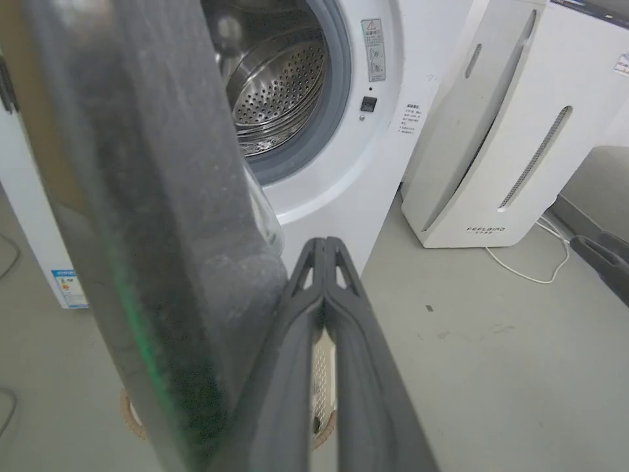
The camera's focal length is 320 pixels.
How much distance separates the camera from the surface at 495,340 in cm? Answer: 78 centimeters.
Is the separation between the surface at 604,366 and the camera under 33 centimeters? Answer: No.
Camera distance of the surface at 481,74 in cm? Answer: 72 centimeters.
Say the depth of the surface at 426,270. Report lengths in cm. Answer: 94 centimeters.
Looking at this photo, what's the depth of the surface at 96,409 in cm? Answer: 54 centimeters.
Which is closer: the surface at 291,219, the surface at 565,226? Answer: The surface at 291,219.
Between the surface at 565,226 and the surface at 291,219, what's the distance in cm? Answer: 126 centimeters.
